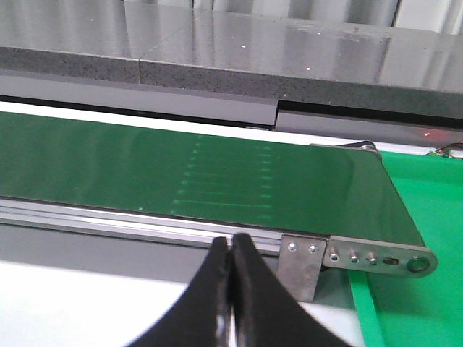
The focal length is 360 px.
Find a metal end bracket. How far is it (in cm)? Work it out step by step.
Location: (362, 254)
Edges: (325, 250), (437, 264)
Size in the image = sqrt((437 - 325)^2 + (264 - 250)^2) = 113 px
Actual size: about 8.2 cm
Distance from the camera = focal length * actual size / size in the image = 360 * 8.2 / 113 = 26.1 cm
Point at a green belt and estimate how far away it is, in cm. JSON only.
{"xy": [181, 174], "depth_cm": 32.9}
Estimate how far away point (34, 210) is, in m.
0.287
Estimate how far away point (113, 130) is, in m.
0.393
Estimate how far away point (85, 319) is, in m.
0.278
